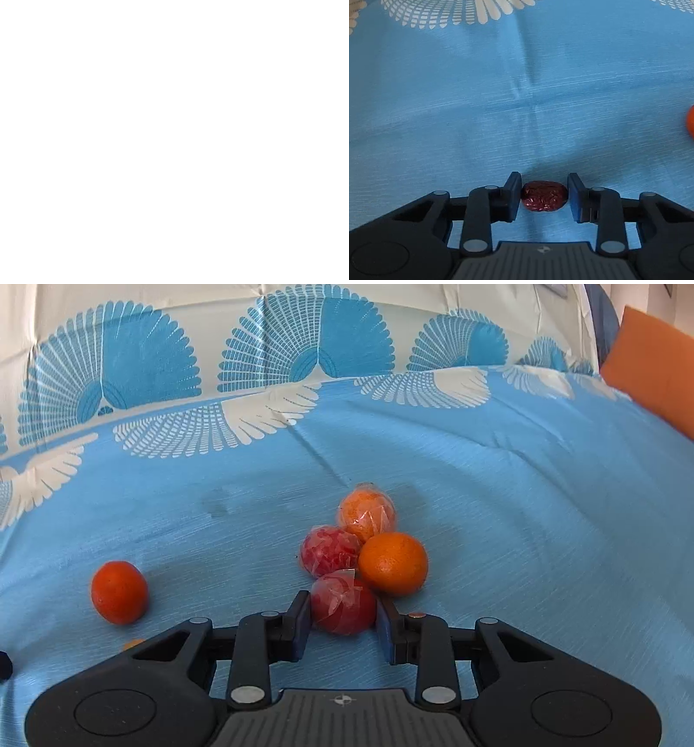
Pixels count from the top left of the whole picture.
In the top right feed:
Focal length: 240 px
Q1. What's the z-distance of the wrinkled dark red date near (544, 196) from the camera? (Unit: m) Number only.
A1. 0.137

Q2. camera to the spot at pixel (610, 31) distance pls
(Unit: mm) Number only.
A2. 203

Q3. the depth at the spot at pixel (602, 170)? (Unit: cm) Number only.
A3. 16.3

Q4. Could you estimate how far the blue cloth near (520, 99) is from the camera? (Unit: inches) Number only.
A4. 7.3

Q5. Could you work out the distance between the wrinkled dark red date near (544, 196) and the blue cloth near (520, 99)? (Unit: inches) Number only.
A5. 3.2

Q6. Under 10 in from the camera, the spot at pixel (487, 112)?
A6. Yes

